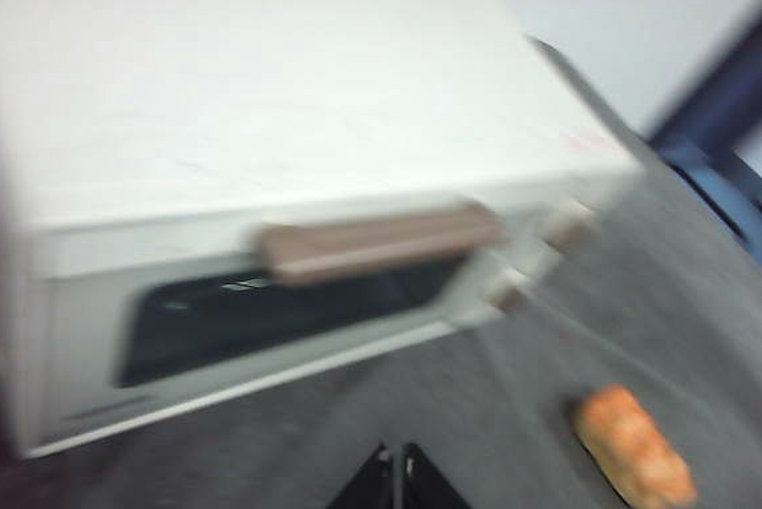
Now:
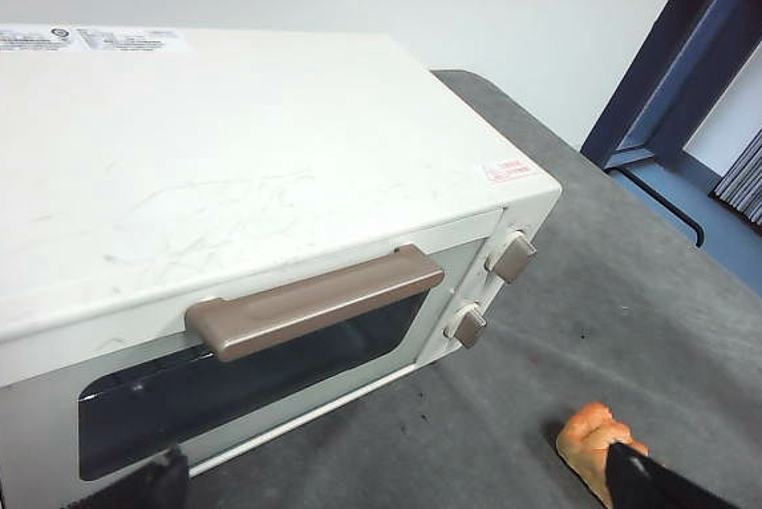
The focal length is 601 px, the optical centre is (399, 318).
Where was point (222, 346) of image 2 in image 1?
[284, 270]
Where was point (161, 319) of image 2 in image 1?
[231, 235]
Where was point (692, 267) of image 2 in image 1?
[736, 272]
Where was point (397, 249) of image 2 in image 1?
[460, 201]
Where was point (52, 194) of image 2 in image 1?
[136, 91]
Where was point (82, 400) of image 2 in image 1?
[140, 303]
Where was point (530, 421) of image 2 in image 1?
[551, 396]
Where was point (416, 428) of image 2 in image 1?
[439, 385]
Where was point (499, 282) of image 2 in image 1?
[549, 254]
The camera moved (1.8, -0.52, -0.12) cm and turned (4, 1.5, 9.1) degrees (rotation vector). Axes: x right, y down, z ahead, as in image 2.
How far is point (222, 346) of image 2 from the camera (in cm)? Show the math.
In image 1: (284, 270)
Lens distortion: small
Corrected for the turn = (284, 270) rotated by (-4, -1.5, -9.1) degrees = (265, 332)
Shift in x = 265 - 222 = 43 px
Pixels from centre = 265 - 399 = -134 px
Depth = (focal length * move right - pixels from centre * move ahead) / shift = (601 * 1.8 - (-134) * (-0.12)) / 43 = (1081.8 - 16.08) / 43 = 1065.72 / 43 = 24.8 cm
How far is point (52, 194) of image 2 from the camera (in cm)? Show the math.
In image 1: (136, 91)
Lens distortion: small
Corrected for the turn = (136, 91) rotated by (-4, -1.5, -9.1) degrees = (94, 180)
Shift in x = 94 - 52 = 42 px
Pixels from centre = 94 - 399 = -305 px
Depth = (focal length * move right - pixels from centre * move ahead) / shift = (601 * 1.8 - (-305) * (-0.12)) / 42 = (1081.8 - 36.6) / 42 = 1045.2 / 42 = 24.9 cm
